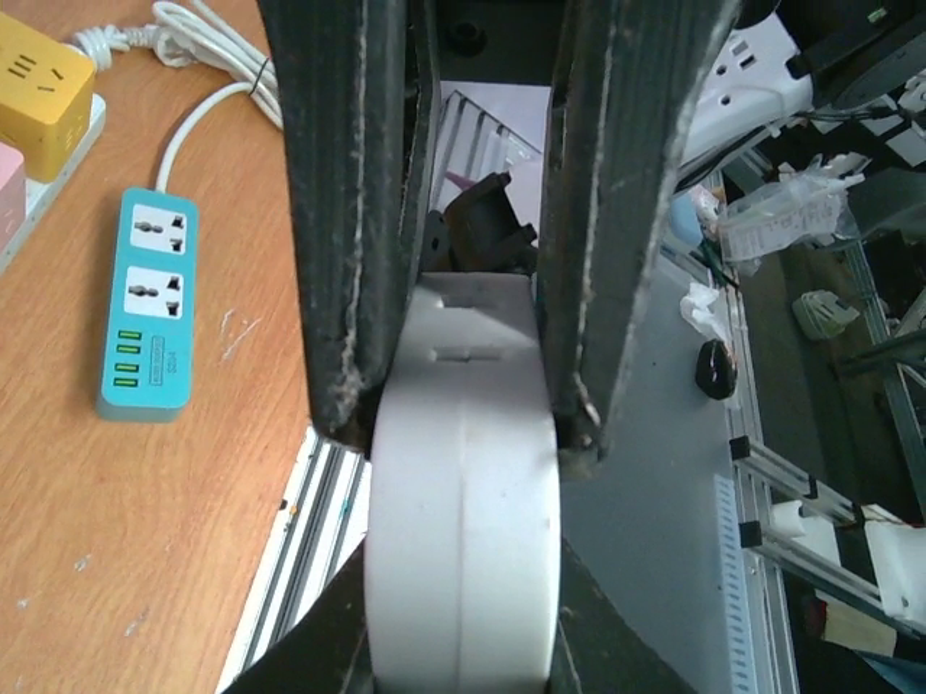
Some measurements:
Suppose a haze effect is added that grows stronger toward the top of the picture; which of the white power strip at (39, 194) or the plug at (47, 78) looks hazier? Answer: the plug
If the two vertical halves of the frame changed places, would the white power strip be found to the right of the centre line? Answer: yes
